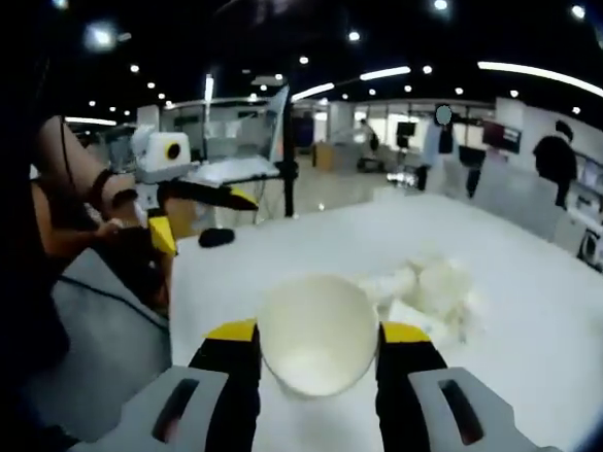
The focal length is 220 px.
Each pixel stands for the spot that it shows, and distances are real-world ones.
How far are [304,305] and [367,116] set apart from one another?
6.207 m

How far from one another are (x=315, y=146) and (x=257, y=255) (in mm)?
5188

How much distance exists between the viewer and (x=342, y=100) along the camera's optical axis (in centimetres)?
520.5

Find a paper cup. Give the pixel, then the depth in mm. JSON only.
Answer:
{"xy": [317, 346], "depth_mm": 88}

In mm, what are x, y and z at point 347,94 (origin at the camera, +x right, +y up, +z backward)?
(1219, 3627, -5132)

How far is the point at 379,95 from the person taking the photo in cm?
485.2

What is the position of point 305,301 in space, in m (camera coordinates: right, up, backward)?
(0.002, -0.042, -0.116)

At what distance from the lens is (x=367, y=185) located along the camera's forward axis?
4.286 m

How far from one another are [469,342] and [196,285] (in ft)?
1.501

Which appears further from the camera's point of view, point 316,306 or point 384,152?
point 384,152

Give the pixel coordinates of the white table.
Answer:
(553,315)

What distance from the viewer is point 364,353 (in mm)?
82

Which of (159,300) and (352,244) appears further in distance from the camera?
(159,300)

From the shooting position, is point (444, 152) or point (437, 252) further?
point (444, 152)

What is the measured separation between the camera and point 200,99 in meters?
4.505

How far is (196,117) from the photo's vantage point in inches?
185.70

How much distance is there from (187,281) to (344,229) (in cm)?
42.6

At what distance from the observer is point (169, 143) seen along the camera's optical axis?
23.5 centimetres

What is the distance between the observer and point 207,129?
4995 mm
